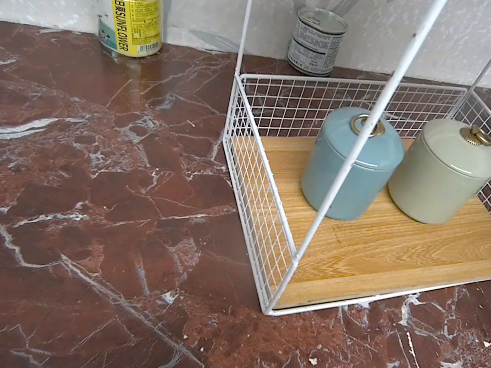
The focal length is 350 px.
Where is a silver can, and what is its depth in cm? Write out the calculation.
Position in the image: (318, 40)
Edges: (294, 34), (338, 50)
Apparent size = √((338 - 294)² + (50 - 34)²) = 47 px
True size ≈ 6.6 cm
Distance = focal length × true size / apparent size = 350 × 6.6 / 47 = 49.1 cm
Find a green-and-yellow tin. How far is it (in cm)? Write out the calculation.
Position in the image: (130, 4)
Edges: (94, 4), (162, 4)
Apparent size = 162 - 94 = 68 px
True size ≈ 7.9 cm
Distance = focal length × true size / apparent size = 350 × 7.9 / 68 = 40.7 cm
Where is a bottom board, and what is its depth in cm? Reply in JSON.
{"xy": [394, 249], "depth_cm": 34.5}
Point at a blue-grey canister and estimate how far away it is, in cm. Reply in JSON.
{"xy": [373, 168], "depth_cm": 29.4}
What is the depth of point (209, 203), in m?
0.344
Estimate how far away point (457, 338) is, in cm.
31.6
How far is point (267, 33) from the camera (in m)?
0.536
